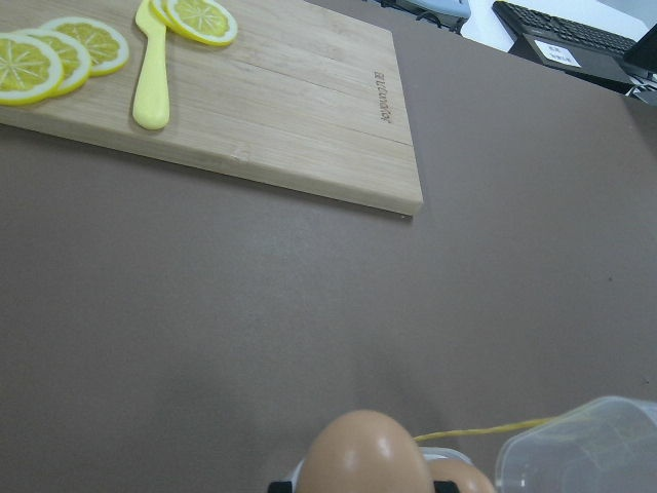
camera to the surface at (259, 415) distance pls
Report lengths in millimeters. Answer in JSON. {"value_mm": 250}
camera to the surface at (513, 456) distance pls
Report lengths in millimeters. Answer in JSON. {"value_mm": 223}
camera to the surface at (209, 81) distance pls
Report lengths in millimeters. Answer in JSON. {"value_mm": 355}
camera to the surface at (354, 368) distance pls
Report lengths in millimeters. Answer in JSON. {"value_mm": 286}
camera to the surface at (642, 218) distance pls
Report lengths in millimeters. Answer in JSON. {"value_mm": 506}
camera to the surface at (117, 233) distance pls
Report lengths in millimeters. Answer in JSON. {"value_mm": 278}
